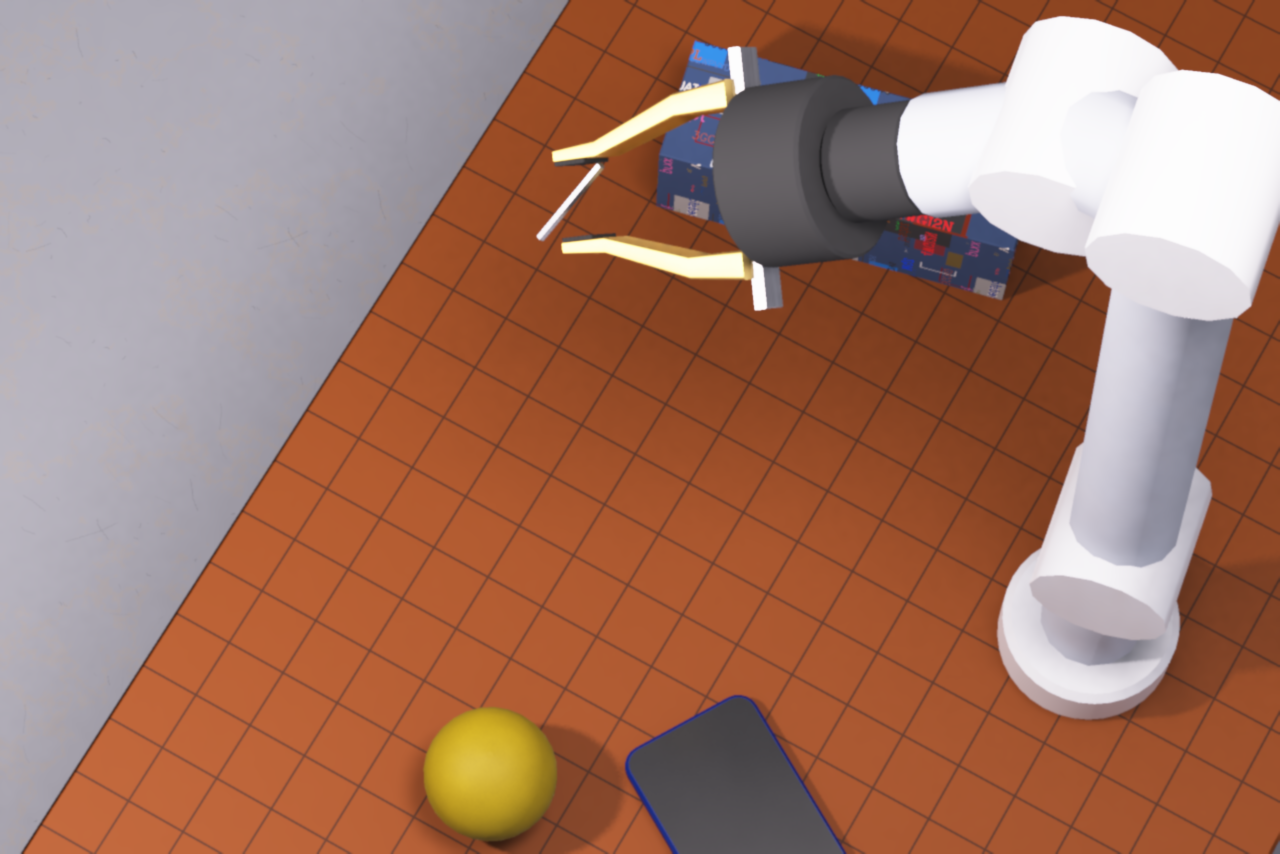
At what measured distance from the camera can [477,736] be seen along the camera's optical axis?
212.1 cm

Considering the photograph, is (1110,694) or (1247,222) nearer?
(1247,222)

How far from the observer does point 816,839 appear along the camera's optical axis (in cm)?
216.4

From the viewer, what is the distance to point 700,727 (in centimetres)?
218.4

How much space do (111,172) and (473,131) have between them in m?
0.250

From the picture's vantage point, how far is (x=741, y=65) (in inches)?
73.63

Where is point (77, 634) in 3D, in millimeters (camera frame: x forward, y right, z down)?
(2842, -371, 137)

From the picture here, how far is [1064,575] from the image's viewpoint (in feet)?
6.674

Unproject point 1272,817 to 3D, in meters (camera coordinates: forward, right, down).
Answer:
(2.181, 0.320, 0.198)

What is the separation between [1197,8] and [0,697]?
0.959 m

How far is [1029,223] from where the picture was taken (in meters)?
1.789

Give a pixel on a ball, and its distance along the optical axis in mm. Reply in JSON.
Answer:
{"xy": [490, 774], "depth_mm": 2113}

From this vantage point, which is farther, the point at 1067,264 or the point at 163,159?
the point at 163,159

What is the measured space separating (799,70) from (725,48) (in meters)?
0.088

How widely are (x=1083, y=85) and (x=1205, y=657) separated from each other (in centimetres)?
53.2

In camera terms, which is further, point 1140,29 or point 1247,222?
point 1140,29

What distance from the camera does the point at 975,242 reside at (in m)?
2.221

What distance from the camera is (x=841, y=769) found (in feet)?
7.171
